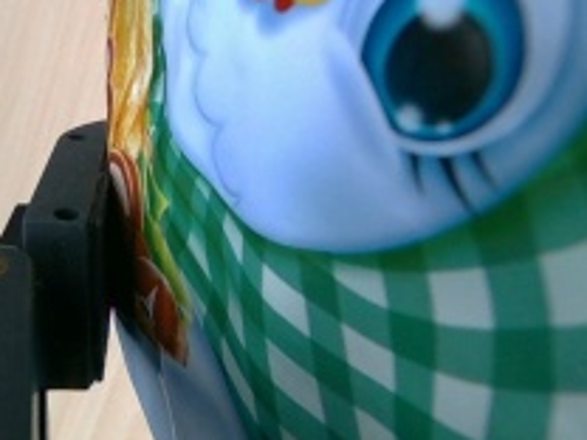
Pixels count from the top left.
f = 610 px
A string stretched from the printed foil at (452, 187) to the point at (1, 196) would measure 401 millimetres.
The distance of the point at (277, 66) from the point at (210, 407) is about 45 millimetres.
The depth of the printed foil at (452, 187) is 53 millimetres.
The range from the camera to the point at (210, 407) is 81 millimetres.
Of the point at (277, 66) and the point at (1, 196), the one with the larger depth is the point at (1, 196).
